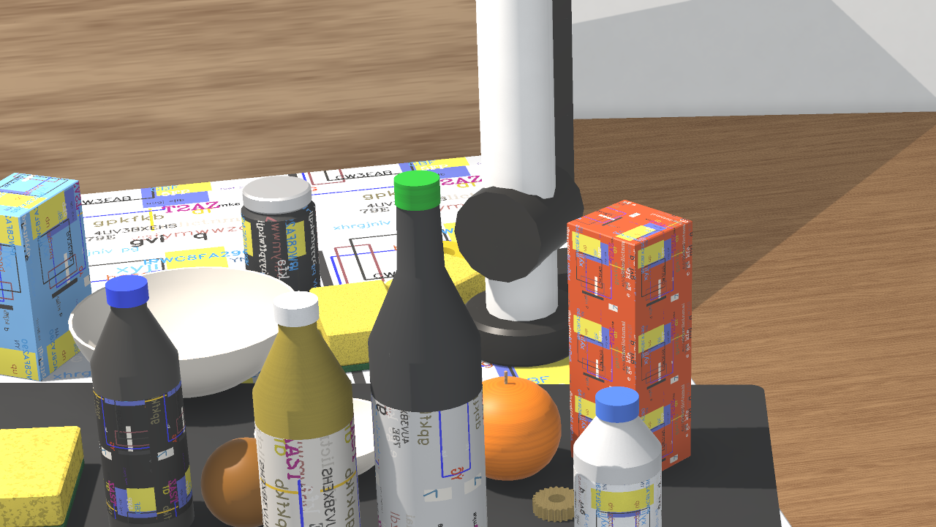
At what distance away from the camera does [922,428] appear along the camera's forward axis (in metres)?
3.59

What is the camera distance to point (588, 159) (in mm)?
4917

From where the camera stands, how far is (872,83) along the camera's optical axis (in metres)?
5.13

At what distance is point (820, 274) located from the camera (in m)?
4.23

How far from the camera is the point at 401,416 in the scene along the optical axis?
1.36 meters

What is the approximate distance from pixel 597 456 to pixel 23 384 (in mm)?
593

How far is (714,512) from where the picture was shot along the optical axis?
4.977 feet

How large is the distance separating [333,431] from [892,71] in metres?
3.96

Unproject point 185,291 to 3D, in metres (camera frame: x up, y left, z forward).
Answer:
(-0.025, 0.253, 1.830)

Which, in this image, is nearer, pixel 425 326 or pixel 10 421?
pixel 425 326

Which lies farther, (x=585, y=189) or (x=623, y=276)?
(x=585, y=189)

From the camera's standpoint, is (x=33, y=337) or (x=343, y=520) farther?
(x=33, y=337)

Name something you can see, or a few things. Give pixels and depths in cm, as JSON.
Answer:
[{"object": "jar", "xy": [281, 230], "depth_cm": 181.0}]

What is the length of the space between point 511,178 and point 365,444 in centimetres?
26.2

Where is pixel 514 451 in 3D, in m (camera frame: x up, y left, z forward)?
(-0.141, -0.035, 1.532)

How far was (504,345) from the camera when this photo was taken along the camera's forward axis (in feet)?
5.74

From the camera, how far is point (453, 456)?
4.497 ft

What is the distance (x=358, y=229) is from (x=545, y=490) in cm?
59.4
